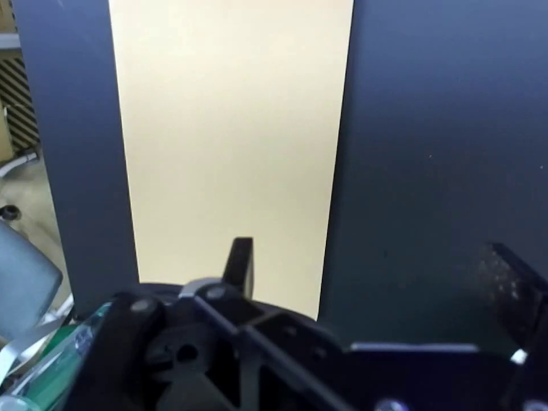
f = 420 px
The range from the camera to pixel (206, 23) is 0.50 meters.
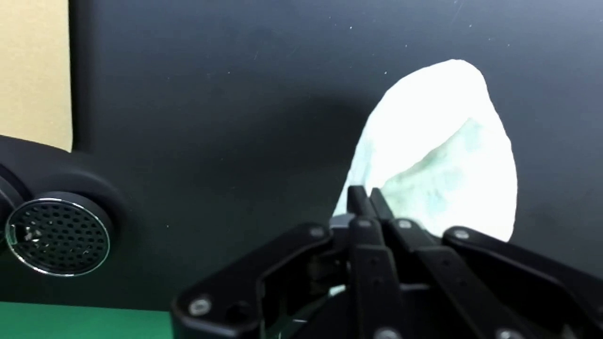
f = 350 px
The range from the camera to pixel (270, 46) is 0.31 meters.
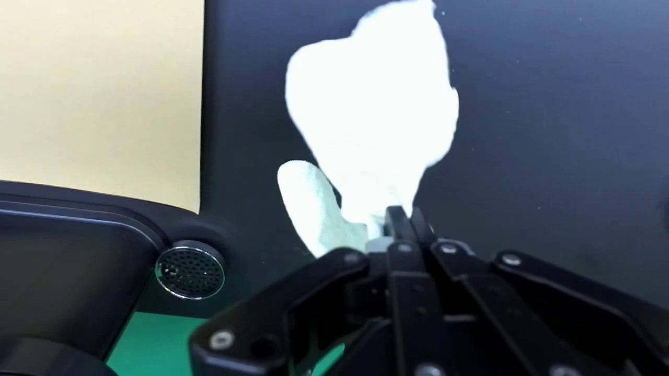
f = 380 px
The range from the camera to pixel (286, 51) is 0.40 meters.
